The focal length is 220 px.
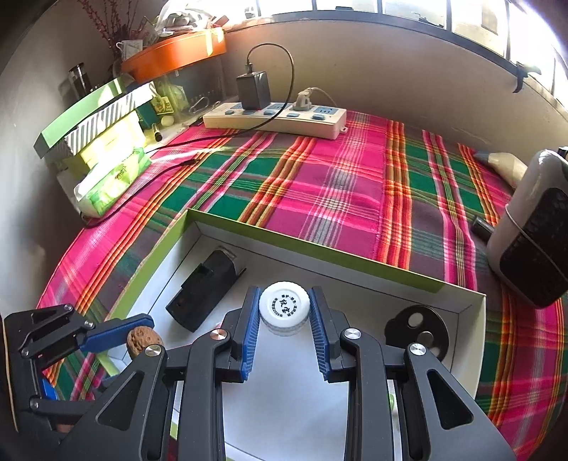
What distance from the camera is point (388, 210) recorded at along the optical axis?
0.193 m

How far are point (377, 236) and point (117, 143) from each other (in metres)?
0.455

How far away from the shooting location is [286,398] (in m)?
0.109

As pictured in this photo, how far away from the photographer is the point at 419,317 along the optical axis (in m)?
0.110

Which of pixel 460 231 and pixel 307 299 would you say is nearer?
pixel 307 299

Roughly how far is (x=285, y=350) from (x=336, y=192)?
0.507ft

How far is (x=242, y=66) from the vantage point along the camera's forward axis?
40.8 centimetres

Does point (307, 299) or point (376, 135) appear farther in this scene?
point (376, 135)

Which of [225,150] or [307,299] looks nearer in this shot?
[307,299]

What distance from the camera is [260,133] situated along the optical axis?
1.028ft

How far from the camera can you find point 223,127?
34.6 centimetres

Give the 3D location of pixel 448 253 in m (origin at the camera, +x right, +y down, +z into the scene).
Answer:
(0.151, 0.014, 0.157)

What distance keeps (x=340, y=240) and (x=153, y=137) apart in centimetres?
45.8

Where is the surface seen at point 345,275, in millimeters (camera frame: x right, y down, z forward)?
(44, 25, 145)

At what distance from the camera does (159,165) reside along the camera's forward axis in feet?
0.976

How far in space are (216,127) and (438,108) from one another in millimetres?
439

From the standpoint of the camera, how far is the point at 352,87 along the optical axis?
360mm
